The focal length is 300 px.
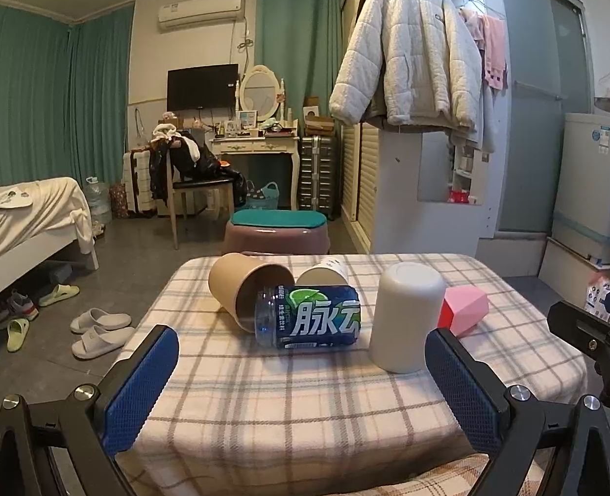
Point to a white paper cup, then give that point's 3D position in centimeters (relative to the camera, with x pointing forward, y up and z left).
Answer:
(324, 273), at (36.8, -3.1, -2.3)

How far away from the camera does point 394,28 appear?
3.023 feet

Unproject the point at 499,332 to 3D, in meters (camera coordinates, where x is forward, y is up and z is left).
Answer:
(0.335, -0.115, -0.262)

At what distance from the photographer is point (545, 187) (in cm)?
136.7

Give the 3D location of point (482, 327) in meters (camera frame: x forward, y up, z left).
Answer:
(0.351, -0.109, -0.242)

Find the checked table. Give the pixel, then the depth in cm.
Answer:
[312,403], 25.5 cm

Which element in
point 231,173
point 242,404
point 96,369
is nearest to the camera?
point 242,404

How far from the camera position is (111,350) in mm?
936

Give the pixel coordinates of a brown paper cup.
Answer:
[245, 287]

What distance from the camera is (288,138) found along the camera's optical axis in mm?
2355

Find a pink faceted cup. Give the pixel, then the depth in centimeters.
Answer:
(464, 307), 30.8 centimeters

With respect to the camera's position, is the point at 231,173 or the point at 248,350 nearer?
the point at 248,350

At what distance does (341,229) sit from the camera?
7.787 ft

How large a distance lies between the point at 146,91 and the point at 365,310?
3220 millimetres

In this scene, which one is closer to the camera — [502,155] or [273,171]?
[502,155]

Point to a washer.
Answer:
(601,181)

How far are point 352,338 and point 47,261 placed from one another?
6.570 feet

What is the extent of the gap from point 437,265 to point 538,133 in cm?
147.4

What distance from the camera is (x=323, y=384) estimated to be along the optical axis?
0.908 feet

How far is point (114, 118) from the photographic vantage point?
2.63 m

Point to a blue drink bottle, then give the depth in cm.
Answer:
[309,316], 30.2 cm

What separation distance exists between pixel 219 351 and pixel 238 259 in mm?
118

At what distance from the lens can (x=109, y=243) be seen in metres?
1.99
